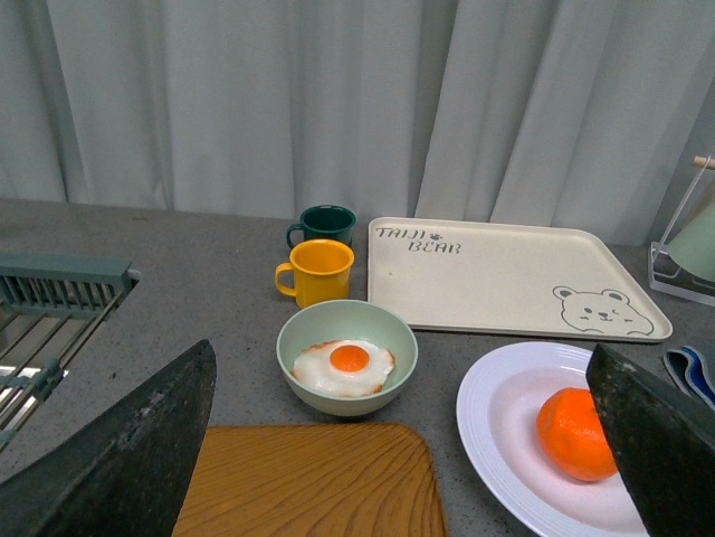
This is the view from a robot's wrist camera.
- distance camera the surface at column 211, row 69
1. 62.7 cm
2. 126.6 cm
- 1
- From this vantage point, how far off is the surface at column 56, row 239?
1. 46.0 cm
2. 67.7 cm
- 2
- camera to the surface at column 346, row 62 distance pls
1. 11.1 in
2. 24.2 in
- 2
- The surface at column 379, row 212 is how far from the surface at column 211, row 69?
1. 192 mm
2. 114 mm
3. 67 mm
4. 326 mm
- 4
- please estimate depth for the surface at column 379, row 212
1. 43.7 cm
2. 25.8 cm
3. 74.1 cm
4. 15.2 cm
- 3
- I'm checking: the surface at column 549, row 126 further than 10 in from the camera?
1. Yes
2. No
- 1
